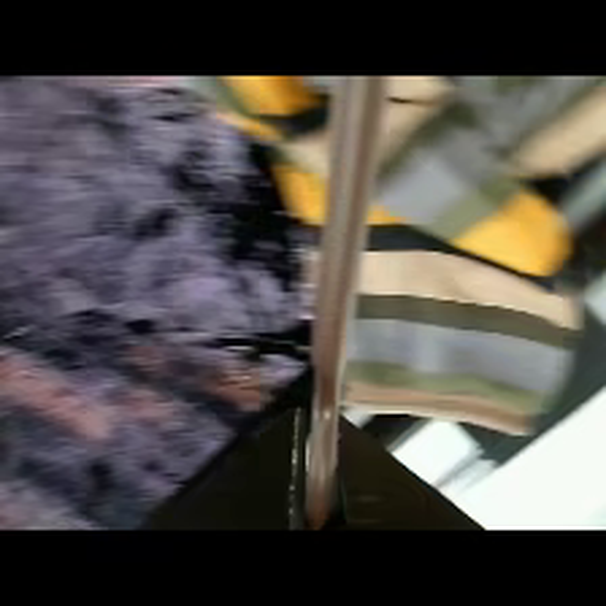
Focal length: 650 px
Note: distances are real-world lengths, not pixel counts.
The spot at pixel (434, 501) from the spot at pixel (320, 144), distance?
22.0 centimeters
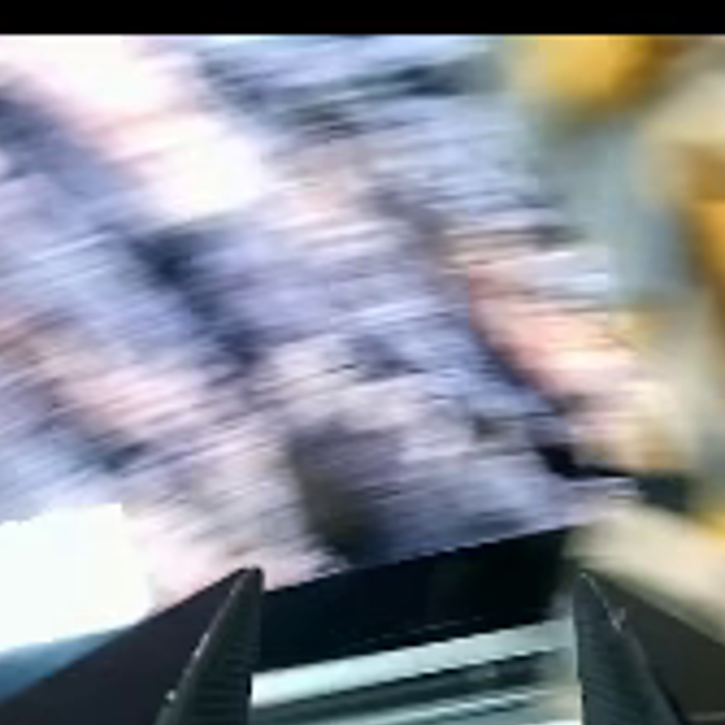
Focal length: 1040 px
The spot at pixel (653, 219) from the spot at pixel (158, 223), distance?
15.9 centimeters
